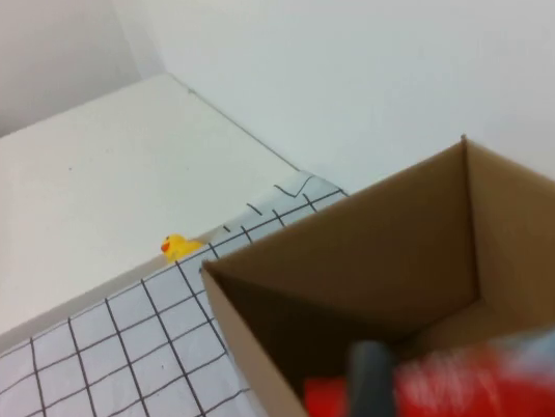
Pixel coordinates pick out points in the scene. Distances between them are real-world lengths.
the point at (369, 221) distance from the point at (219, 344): 7.8 in
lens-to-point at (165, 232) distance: 29.7 in
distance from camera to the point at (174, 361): 22.1 in
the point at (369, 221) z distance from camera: 17.8 in
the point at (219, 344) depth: 22.2 in
